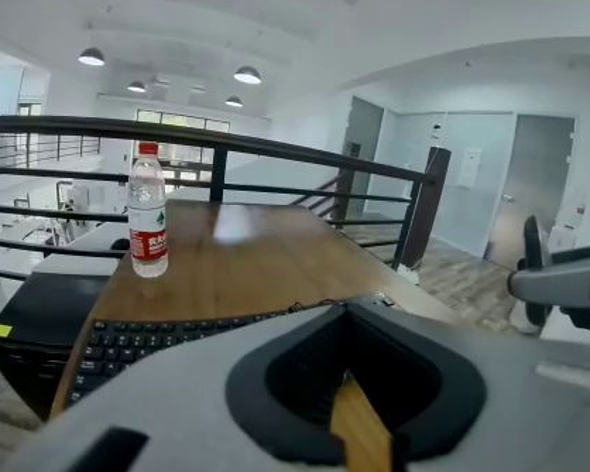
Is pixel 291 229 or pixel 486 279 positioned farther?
pixel 486 279

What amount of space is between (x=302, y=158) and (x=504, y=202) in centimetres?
332.5

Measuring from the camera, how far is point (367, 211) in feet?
14.701

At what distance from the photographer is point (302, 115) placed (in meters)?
3.931

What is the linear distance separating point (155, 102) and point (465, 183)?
739.2 centimetres

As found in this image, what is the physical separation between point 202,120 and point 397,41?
5396mm

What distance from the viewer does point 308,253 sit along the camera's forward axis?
0.559 metres

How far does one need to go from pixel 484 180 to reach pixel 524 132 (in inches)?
39.43

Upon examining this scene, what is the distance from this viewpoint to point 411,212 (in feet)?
5.072

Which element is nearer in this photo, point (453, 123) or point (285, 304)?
point (285, 304)

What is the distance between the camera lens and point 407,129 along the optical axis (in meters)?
3.632

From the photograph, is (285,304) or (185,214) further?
(185,214)

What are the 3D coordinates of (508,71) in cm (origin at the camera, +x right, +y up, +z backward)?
(303.7, 236.0, -154.3)

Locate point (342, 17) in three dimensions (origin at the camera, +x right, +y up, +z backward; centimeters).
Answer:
(60.2, 356.3, -236.5)

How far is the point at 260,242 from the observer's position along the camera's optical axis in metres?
0.584

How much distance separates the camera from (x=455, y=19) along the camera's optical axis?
3.041 ft

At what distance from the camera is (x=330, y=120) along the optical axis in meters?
3.361

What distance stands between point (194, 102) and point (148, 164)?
6.306 m

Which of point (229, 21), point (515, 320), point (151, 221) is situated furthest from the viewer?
point (229, 21)

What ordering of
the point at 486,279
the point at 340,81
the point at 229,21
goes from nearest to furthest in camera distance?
the point at 486,279, the point at 340,81, the point at 229,21

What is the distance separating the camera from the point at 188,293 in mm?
351

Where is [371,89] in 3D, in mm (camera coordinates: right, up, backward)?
(1372, 2763, -3255)

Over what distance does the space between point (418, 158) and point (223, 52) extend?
4.956 m
